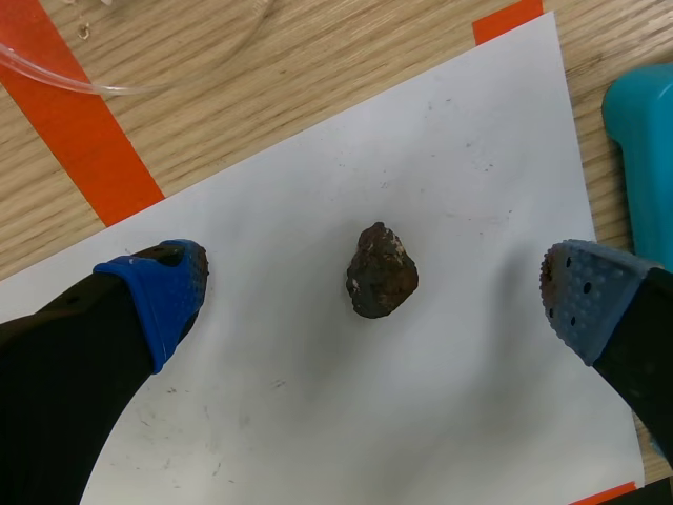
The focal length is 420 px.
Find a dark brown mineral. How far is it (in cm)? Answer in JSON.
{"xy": [381, 273], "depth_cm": 11.3}
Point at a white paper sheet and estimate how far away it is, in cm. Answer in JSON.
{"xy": [314, 420], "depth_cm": 15.7}
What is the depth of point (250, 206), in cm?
12.3
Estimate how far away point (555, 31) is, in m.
0.112
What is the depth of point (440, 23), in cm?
10.8
